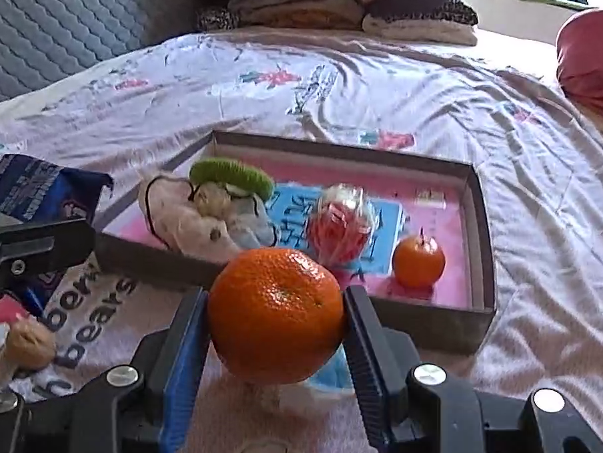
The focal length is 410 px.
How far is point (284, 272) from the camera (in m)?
0.108
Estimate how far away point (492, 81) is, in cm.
72.2
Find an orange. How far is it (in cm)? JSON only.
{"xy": [275, 311], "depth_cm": 10.1}
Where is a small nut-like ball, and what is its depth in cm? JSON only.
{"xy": [31, 344], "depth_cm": 21.2}
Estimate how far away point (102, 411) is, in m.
0.062
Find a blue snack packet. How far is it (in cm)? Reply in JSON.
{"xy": [23, 187], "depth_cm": 14.1}
